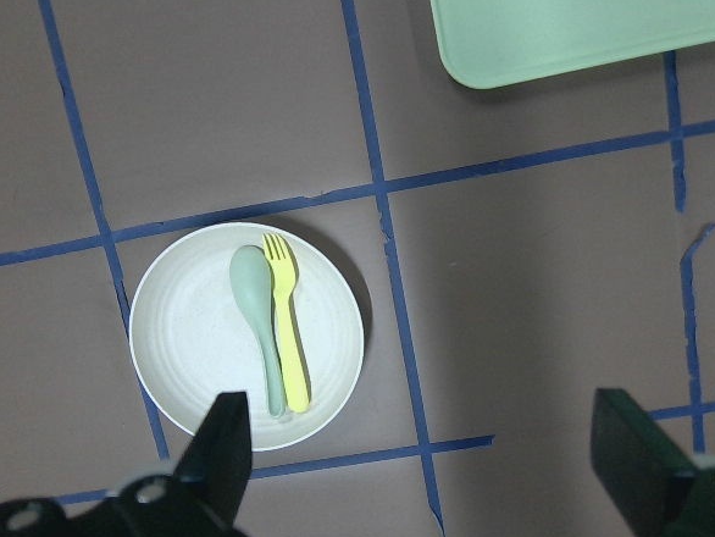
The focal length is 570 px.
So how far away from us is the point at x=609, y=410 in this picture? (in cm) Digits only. 13.1
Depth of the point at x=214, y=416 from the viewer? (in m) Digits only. 0.130
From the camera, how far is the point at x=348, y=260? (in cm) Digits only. 48.5
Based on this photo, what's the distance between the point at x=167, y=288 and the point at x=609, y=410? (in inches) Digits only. 16.7
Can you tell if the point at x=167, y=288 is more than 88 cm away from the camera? no
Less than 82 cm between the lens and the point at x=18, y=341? yes
